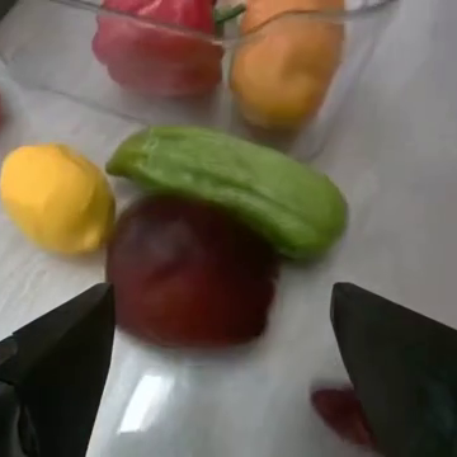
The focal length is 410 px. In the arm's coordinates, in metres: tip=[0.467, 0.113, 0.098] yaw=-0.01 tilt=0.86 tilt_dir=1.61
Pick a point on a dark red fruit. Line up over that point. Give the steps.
Dark red fruit: at (191, 269)
Going straight down, the gripper lands at: (219, 372)
Offset right in the image ~ -0.010 m
Offset up in the image ~ 0.026 m
Image right, in the arm's axes = (cos(yaw), sin(yaw)) = (cos(-0.01), sin(-0.01)) = (1.000, -0.010)
Image up, in the arm's axes = (-sin(yaw), cos(yaw)) = (0.010, 1.000)
Move = offset right * image right + offset up * image up = -0.010 * (1.000, -0.010) + 0.026 * (0.010, 1.000) = (-0.010, 0.026) m
New position = tip + move = (0.467, 0.113) + (-0.010, 0.026) = (0.457, 0.139) m
Length of the move = sqrt((-0.010)**2 + 0.026**2) = 0.028 m
Already lined up (within 0.02 m)? 0.028 >= 0.02, so no
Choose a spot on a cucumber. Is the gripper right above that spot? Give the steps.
Cucumber: at (239, 184)
Going straight down, the gripper lands at: (219, 372)
Offset right in the image ~ 0.012 m
Offset up in the image ~ 0.077 m
Image right, in the arm's axes = (cos(yaw), sin(yaw)) = (cos(-0.01), sin(-0.01)) = (1.000, -0.010)
Image up, in the arm's axes = (-sin(yaw), cos(yaw)) = (0.010, 1.000)
Move = offset right * image right + offset up * image up = 0.012 * (1.000, -0.010) + 0.077 * (0.010, 1.000) = (0.013, 0.077) m
New position = tip + move = (0.467, 0.113) + (0.013, 0.077) = (0.480, 0.190) m
Length of the move = sqrt(0.013**2 + 0.077**2) = 0.078 m
Lined up (within 0.02 m)? 0.078 >= 0.02, so no
